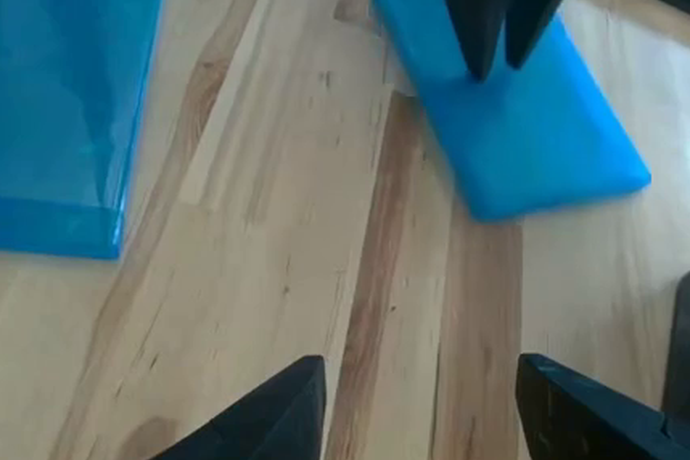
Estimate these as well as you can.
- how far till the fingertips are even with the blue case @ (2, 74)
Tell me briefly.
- Around 14.0 centimetres forward.
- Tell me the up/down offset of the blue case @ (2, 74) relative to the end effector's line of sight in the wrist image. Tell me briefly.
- Estimate: 6.2 centimetres up.
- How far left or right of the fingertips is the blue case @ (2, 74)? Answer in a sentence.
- My estimate is 17.0 centimetres left.
